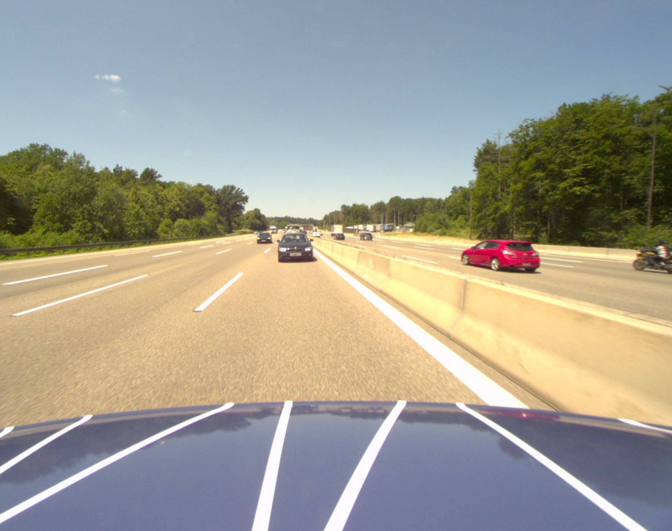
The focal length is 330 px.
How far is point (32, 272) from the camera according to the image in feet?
44.6

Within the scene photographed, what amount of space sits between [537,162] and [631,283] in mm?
62842

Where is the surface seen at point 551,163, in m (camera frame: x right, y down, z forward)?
(38.84, -19.32, 67.29)

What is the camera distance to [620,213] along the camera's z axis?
60057 millimetres

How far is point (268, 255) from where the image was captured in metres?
22.3

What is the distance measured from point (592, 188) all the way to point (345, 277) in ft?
231

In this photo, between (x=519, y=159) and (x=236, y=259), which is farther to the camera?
(x=519, y=159)

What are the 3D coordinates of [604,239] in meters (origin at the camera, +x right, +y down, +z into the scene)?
(43.37, -4.86, 62.65)

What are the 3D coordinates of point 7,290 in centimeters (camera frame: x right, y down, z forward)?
(-1029, 83, 913)

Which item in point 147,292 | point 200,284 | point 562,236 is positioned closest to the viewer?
point 147,292

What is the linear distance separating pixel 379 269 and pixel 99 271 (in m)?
12.8

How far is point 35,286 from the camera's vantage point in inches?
389

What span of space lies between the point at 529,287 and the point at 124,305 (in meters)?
12.8

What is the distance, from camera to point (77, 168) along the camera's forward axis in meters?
38.1

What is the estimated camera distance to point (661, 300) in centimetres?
1145

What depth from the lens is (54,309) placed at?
6853 mm

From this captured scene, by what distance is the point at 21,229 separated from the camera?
3916 centimetres

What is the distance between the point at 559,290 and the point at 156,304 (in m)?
12.4

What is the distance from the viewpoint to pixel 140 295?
27.9 feet

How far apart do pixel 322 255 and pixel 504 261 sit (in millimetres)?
9512

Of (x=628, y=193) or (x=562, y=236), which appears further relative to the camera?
(x=562, y=236)

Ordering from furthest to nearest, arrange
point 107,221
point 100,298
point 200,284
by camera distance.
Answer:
point 107,221
point 200,284
point 100,298

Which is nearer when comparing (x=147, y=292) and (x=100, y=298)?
(x=100, y=298)
